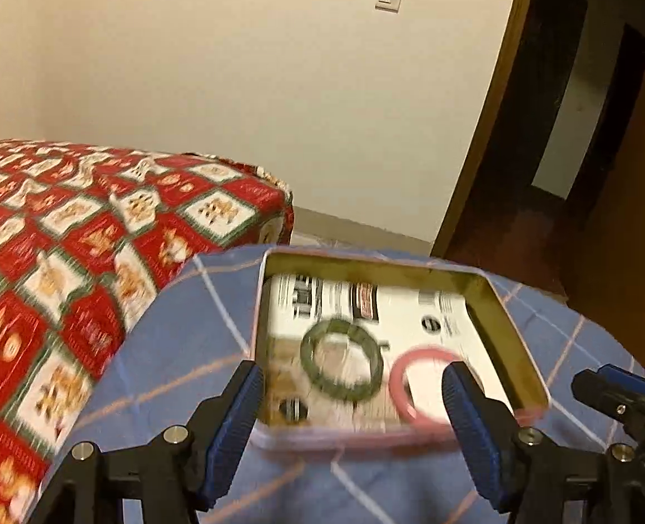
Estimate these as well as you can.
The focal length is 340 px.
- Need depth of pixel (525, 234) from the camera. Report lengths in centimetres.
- 202 cm
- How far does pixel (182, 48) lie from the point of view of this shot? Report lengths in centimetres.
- 118 cm
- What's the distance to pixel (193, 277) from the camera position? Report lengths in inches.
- 11 in
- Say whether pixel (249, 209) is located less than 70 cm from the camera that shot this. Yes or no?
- Yes
